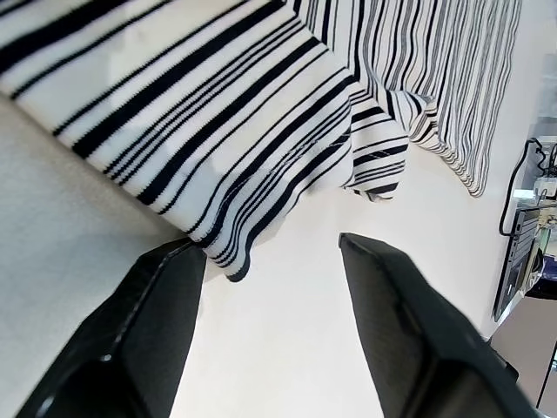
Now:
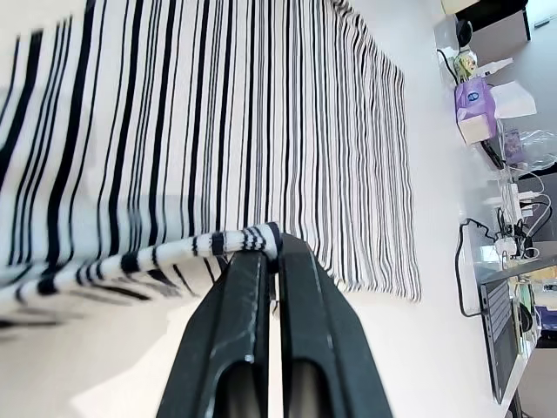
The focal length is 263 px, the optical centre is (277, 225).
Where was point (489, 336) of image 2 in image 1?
[509, 261]
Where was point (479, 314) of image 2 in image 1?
[509, 237]
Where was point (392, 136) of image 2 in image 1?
out of view
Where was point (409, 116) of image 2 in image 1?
out of view
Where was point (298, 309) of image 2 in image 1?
on the gripper
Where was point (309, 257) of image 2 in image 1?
on the gripper
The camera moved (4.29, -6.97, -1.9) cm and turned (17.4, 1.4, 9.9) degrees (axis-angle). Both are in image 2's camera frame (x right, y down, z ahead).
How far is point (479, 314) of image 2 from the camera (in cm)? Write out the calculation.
In image 1: (509, 237)
Lens distortion: small
Without the rotation = (509, 237) rotated by (-17.4, -1.4, -9.9) degrees = (512, 277)
Parallax in y = 277 - 314 = -37 px
Pixels from centre = 277 - 225 = 52 px
Depth = (focal length * move down - pixels from centre * move ahead) / parallax = (263 * (-6.97) - 52 * (-1.9)) / (-37) = (-1833.11 - (-98.8)) / (-37) = -1734.31 / (-37) = 46.9 cm
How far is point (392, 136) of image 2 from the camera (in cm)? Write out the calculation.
In image 1: out of view, so can't triangulate
Depth: about 34.4 cm
